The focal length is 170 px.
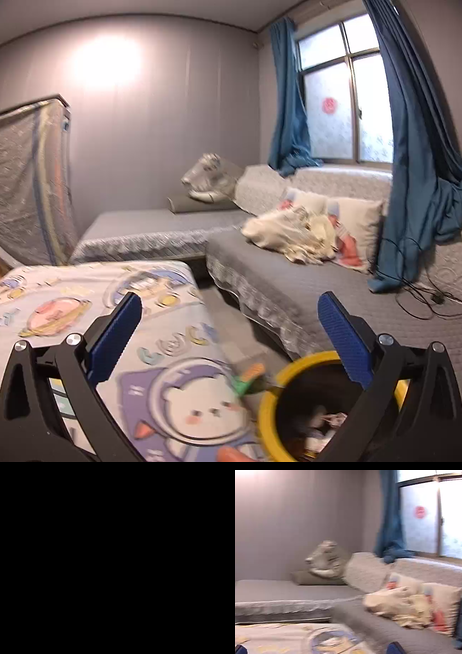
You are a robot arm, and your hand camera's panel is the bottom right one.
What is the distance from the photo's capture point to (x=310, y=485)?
7.631 ft

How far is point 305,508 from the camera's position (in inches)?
91.15

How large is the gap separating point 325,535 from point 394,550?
1.05 m

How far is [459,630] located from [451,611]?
6.10 inches

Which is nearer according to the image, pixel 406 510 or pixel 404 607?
pixel 404 607

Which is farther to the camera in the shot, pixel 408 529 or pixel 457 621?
pixel 408 529

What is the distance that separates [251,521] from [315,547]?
0.96 m

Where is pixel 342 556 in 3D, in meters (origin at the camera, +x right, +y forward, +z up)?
(-0.087, 2.478, 0.080)

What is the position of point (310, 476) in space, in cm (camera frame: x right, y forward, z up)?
(-50.0, 230.9, 130.0)

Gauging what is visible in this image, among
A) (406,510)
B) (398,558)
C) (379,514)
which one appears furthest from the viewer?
(379,514)

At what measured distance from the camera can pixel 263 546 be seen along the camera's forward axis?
2.04 meters

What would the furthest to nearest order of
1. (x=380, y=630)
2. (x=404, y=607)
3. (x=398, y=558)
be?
(x=398, y=558)
(x=404, y=607)
(x=380, y=630)

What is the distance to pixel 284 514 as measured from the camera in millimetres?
2162

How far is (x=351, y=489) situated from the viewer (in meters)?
2.71

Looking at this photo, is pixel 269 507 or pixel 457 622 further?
pixel 269 507

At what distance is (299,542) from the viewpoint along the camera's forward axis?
231.1 centimetres

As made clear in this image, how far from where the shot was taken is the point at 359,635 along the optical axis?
1148mm

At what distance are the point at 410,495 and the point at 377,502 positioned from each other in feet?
1.88

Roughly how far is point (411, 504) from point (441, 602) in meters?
1.57

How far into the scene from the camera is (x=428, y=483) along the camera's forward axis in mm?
1992

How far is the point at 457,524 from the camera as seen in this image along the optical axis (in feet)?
5.60

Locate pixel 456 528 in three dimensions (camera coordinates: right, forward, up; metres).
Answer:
(1.270, 1.724, 0.456)

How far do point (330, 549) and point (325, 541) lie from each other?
114 mm
